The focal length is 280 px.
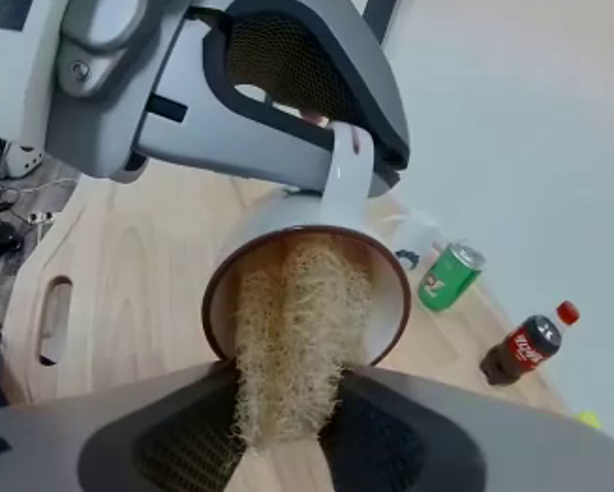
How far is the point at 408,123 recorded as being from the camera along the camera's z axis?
103.2cm

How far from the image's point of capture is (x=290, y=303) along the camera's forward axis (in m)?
0.087

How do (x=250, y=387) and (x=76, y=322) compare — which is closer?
(x=250, y=387)

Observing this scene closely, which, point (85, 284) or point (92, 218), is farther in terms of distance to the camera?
point (92, 218)

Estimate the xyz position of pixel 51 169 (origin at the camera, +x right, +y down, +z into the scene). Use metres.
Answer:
(-1.606, -0.456, 1.353)

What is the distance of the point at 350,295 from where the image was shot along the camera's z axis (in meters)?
0.091

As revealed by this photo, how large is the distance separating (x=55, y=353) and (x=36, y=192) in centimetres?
164.9

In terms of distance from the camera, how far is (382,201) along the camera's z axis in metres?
0.668

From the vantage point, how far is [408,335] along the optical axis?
39.6 centimetres

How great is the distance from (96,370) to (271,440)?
0.840 feet

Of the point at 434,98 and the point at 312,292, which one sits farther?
the point at 434,98

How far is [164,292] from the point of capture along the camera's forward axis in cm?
31.9

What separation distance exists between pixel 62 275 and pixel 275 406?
0.355 m

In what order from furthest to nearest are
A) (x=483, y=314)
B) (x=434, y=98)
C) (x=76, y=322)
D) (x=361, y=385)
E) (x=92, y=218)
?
1. (x=434, y=98)
2. (x=483, y=314)
3. (x=92, y=218)
4. (x=76, y=322)
5. (x=361, y=385)

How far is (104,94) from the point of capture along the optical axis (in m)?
0.084

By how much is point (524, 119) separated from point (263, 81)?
2.912 feet

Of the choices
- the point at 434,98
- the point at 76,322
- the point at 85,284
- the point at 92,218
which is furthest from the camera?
the point at 434,98

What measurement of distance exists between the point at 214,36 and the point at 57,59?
6.3cm

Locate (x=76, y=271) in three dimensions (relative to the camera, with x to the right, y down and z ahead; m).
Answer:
(-0.284, 0.037, 0.289)

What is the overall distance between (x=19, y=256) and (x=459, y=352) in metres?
1.560

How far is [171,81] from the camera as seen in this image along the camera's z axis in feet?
0.303

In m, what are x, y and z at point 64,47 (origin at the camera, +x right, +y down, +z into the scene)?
(-0.087, -0.070, 0.067)

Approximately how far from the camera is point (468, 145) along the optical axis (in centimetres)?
83.9
